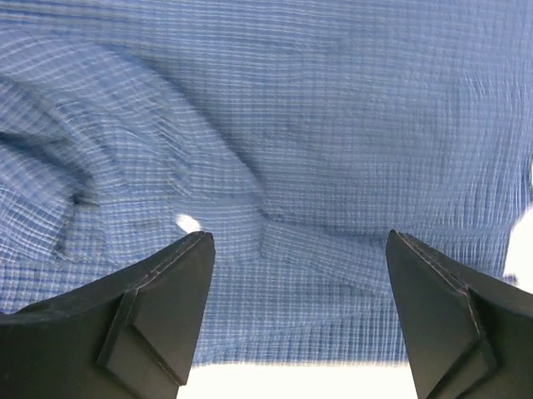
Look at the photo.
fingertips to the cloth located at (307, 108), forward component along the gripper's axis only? Around 14.3 cm
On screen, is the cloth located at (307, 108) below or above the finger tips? Above
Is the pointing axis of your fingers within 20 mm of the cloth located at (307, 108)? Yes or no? No
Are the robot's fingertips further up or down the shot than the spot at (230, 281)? Up
